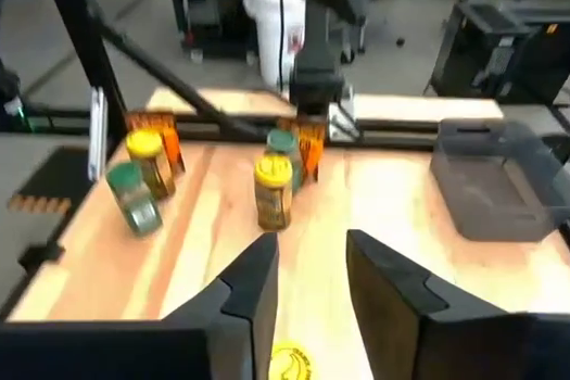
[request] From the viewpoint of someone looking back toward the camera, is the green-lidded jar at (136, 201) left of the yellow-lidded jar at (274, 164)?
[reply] no
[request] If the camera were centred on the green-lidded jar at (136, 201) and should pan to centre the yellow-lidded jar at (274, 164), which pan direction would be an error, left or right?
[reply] left
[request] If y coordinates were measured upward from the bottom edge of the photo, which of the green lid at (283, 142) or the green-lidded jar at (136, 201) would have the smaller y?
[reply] the green-lidded jar
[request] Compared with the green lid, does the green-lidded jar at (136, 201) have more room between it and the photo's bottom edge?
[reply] no
